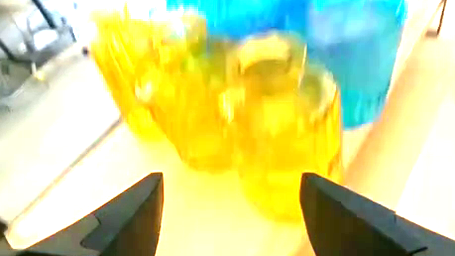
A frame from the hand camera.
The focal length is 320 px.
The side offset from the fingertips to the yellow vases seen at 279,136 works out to 0.026 m to the right.
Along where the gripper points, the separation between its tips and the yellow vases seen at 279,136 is 0.045 m.
